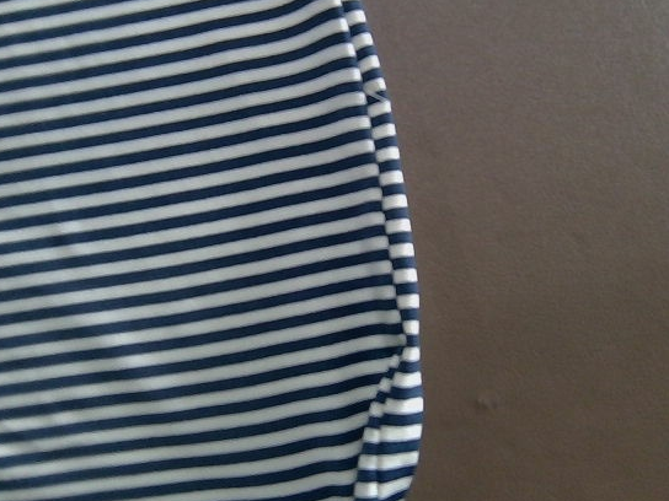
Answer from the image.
Calculate the distance from the shirt seen at 146,264 to pixel 481,271. 95mm
how far away is pixel 481,271 from the camera in this shot 157mm
What's the camera's distance to pixel 132,9? 173mm
I want to know how far the shirt seen at 146,264 is from the camera. 163mm
